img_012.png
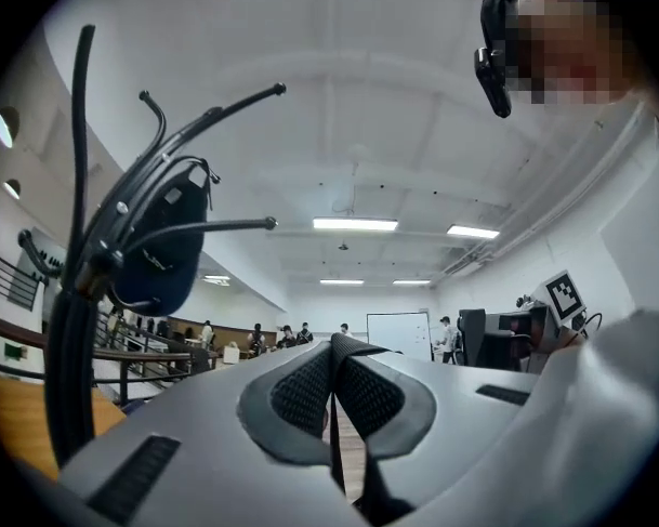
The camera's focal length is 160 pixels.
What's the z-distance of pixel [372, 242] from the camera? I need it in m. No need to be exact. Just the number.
3.9
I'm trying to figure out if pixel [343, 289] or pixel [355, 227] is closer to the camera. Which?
pixel [355, 227]
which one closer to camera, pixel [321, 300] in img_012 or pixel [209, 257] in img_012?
pixel [209, 257] in img_012
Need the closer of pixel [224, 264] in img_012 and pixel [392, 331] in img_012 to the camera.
pixel [224, 264] in img_012
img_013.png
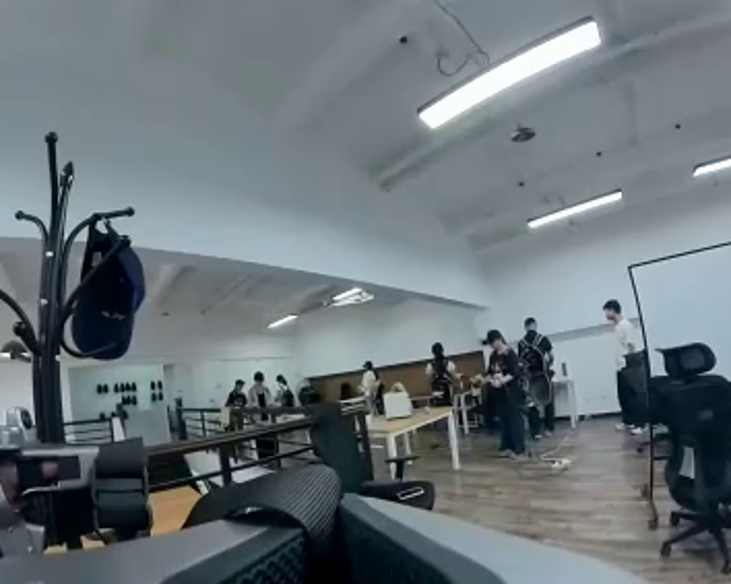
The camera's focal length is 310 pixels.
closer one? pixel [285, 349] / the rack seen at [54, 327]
rack seen at [54, 327]
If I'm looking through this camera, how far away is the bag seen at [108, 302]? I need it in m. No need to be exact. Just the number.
0.5
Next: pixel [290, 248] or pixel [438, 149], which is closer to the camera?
pixel [290, 248]
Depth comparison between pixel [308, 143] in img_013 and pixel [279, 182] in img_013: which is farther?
pixel [308, 143] in img_013
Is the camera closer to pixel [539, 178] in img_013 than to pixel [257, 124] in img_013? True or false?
false
